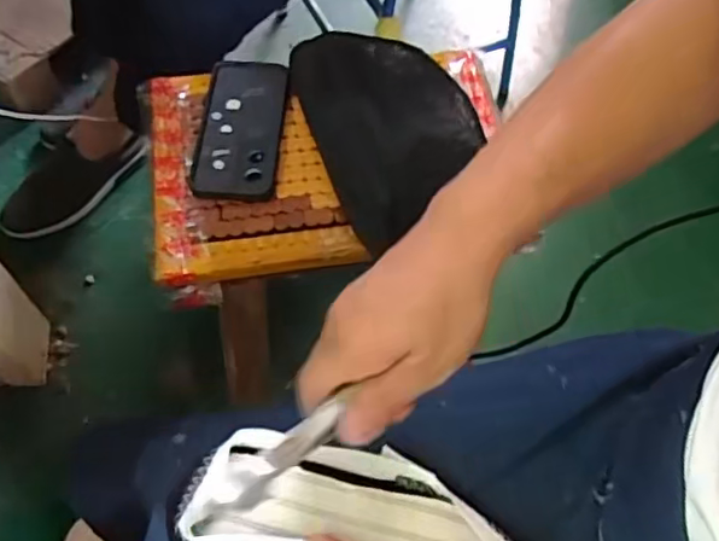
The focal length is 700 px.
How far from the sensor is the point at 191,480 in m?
0.409

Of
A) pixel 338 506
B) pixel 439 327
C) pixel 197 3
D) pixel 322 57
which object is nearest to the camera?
pixel 439 327

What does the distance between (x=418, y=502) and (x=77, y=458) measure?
30.7cm

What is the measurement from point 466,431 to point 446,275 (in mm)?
142

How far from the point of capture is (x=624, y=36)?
38.7 cm

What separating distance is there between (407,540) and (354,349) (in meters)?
0.133

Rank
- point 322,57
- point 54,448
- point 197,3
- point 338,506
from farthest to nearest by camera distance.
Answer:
point 54,448 > point 197,3 > point 322,57 > point 338,506

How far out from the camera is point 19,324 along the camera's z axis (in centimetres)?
90.6

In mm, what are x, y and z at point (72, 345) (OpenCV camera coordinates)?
(-446, 117, 1084)

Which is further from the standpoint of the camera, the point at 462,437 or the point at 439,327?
the point at 462,437

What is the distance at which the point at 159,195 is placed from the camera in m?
0.656

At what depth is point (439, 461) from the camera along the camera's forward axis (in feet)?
1.461

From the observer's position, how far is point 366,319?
0.353 m

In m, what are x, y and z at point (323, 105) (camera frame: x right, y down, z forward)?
(-0.033, -0.151, 0.636)

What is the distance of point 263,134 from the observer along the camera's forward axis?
0.681m

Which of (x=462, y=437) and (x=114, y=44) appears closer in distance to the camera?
(x=462, y=437)

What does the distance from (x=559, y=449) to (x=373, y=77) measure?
0.410 meters

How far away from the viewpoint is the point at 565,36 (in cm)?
159.8

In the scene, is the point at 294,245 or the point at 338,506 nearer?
the point at 338,506

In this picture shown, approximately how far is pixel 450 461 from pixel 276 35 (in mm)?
1204

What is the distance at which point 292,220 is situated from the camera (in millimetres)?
638

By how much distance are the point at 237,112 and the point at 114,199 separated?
24.21 inches

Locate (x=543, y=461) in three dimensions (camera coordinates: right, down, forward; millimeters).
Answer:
(116, 120, 437)
